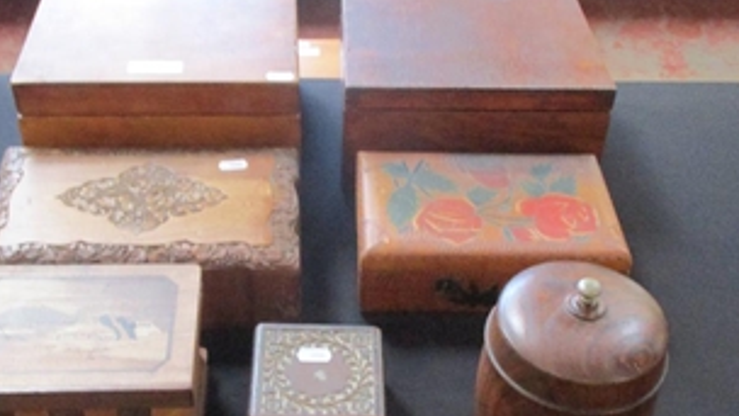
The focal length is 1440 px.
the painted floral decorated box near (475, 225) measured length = 0.197 m.
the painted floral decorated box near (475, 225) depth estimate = 1.095 m.
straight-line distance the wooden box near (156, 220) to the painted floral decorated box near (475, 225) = 0.242 m.
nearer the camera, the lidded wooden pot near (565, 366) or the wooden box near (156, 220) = The lidded wooden pot.
